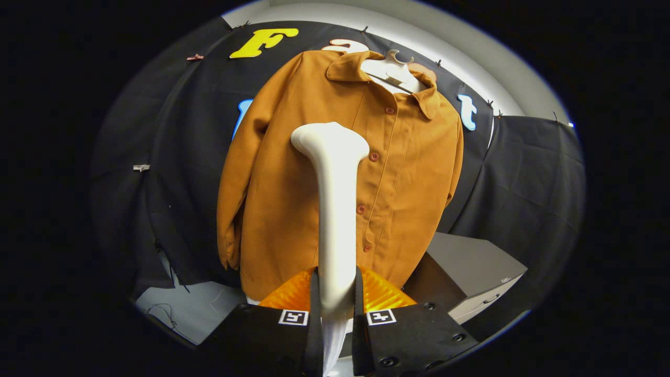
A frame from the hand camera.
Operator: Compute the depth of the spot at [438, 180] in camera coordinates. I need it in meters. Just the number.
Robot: 0.286
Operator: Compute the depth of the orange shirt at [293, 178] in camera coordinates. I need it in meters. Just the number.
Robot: 0.242
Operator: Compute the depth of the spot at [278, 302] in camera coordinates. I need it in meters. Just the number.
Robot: 0.078
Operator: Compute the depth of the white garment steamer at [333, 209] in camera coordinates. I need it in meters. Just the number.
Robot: 0.131
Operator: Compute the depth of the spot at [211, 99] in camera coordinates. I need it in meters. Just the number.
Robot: 0.437
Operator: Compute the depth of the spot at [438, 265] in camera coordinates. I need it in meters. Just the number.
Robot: 0.258
